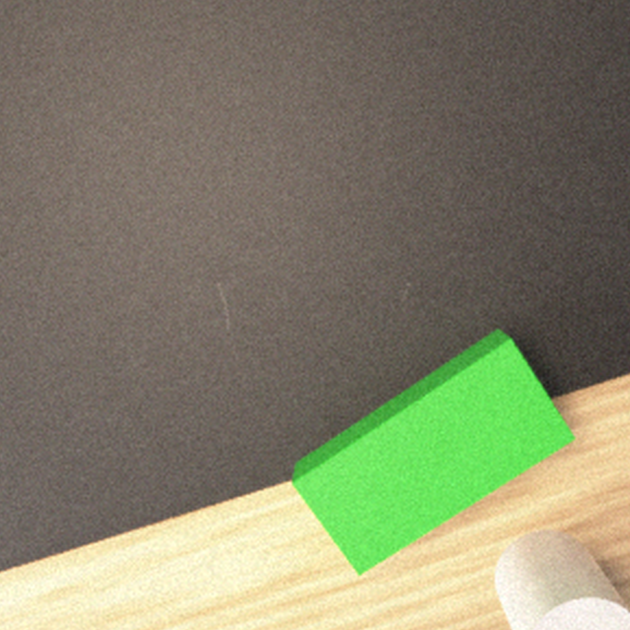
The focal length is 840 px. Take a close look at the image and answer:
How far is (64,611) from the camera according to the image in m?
0.317

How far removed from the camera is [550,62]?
11.39 inches

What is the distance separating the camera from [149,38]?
294 mm

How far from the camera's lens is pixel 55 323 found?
306mm

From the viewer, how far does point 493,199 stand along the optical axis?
0.295 meters

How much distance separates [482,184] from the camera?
0.295 metres

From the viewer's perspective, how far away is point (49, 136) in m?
0.299

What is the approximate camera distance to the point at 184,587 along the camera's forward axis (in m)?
0.314

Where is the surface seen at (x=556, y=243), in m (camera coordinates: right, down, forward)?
(0.084, -0.024, 0.296)
